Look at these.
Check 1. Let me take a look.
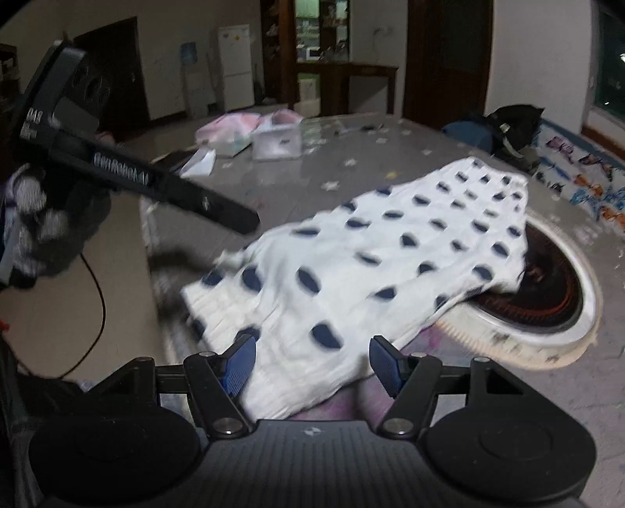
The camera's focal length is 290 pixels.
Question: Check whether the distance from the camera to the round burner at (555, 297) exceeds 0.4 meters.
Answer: no

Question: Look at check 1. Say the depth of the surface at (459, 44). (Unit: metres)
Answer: around 1.61 meters

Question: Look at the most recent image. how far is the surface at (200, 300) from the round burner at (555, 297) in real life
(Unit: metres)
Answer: around 0.35 meters

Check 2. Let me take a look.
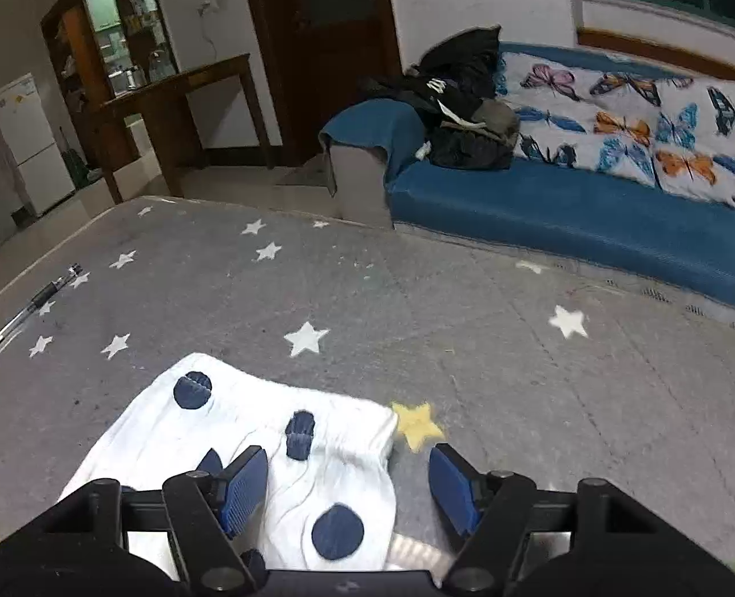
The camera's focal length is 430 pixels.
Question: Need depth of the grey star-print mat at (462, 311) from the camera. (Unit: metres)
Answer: around 0.24 meters

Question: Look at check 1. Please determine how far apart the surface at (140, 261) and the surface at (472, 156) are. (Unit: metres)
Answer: around 1.54 meters

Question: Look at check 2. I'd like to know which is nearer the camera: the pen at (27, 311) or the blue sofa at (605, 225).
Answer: the pen

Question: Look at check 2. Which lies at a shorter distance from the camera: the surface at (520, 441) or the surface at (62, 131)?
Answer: the surface at (520, 441)

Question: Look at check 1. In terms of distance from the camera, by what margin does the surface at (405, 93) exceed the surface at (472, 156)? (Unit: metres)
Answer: around 1.74 meters

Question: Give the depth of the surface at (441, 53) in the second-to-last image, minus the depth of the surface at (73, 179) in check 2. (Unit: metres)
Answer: -1.71 meters

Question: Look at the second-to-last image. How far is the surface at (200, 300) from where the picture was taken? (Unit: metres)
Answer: around 0.20 meters

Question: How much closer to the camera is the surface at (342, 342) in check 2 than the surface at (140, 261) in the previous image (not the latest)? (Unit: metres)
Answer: 1.14 meters

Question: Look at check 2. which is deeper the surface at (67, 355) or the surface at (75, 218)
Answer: the surface at (75, 218)

